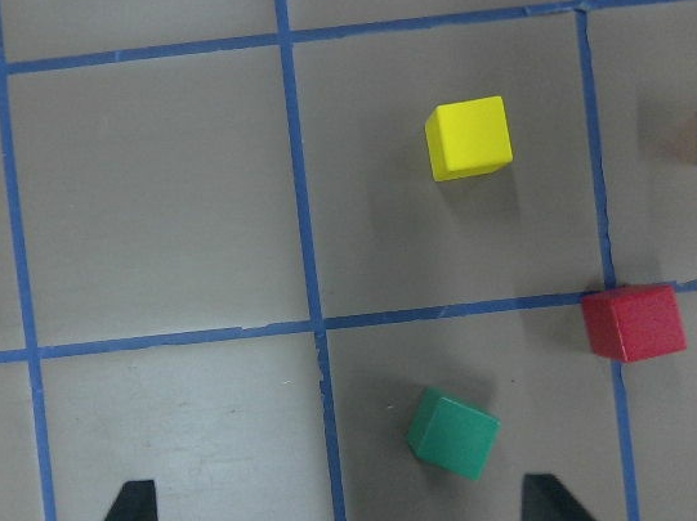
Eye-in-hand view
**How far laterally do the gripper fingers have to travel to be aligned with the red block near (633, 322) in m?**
right: 0.240 metres

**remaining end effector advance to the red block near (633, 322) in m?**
0.282 metres

